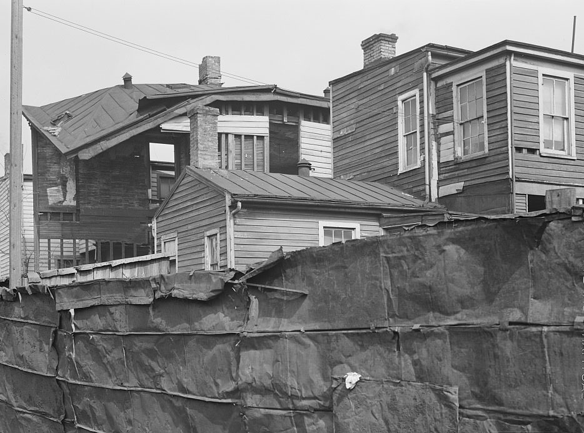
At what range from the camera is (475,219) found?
236 inches

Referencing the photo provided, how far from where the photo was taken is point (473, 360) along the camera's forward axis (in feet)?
18.7

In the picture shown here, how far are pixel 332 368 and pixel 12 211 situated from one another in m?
10.1

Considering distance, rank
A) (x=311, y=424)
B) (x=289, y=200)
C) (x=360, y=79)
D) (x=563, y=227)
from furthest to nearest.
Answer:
1. (x=360, y=79)
2. (x=289, y=200)
3. (x=311, y=424)
4. (x=563, y=227)

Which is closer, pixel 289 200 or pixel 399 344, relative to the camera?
pixel 399 344

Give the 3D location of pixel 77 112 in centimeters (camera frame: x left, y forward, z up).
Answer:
(860, 2983, 417)

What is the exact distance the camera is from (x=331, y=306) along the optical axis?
7.03 m

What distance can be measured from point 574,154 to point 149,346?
12780 mm

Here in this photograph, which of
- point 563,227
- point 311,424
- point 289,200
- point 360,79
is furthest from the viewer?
point 360,79

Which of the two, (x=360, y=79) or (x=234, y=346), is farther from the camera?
(x=360, y=79)

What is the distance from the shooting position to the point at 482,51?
17594 mm

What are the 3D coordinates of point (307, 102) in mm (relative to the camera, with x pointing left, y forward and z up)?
(-588, 27453, 4183)

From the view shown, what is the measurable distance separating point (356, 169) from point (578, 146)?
6.50m

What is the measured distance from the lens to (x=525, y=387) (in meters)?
5.37

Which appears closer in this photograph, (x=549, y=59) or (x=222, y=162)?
(x=549, y=59)

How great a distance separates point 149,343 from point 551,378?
522cm

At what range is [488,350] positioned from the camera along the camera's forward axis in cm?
563

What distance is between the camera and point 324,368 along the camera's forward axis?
695cm

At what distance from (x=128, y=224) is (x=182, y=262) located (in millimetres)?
9688

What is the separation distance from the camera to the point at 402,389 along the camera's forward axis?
618cm

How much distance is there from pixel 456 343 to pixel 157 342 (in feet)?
13.9

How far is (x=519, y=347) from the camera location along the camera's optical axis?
541 cm

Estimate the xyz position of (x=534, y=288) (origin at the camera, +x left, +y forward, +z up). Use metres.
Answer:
(-1.77, 5.44, -0.52)
